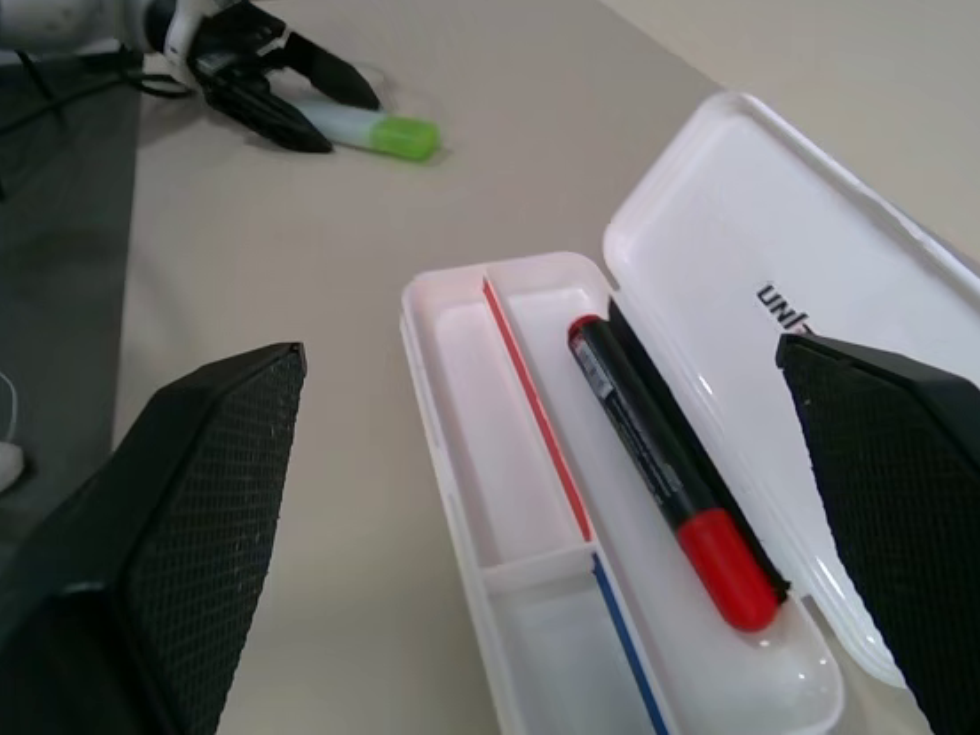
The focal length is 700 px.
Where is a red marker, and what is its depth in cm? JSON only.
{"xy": [735, 583], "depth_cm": 20.3}
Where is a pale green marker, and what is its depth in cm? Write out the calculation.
Position in the image: (409, 139)
Edge pixels: (307, 117), (439, 144)
Apparent size = sqrt((439 - 307)**2 + (144 - 117)**2) = 135 px
Real size ~ 8.4 cm
Distance from the camera = focal length * real size / apparent size = 700 * 8.4 / 135 = 43.6 cm
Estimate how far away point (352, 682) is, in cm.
19.7
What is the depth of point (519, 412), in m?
0.27
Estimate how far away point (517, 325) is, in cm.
30.2
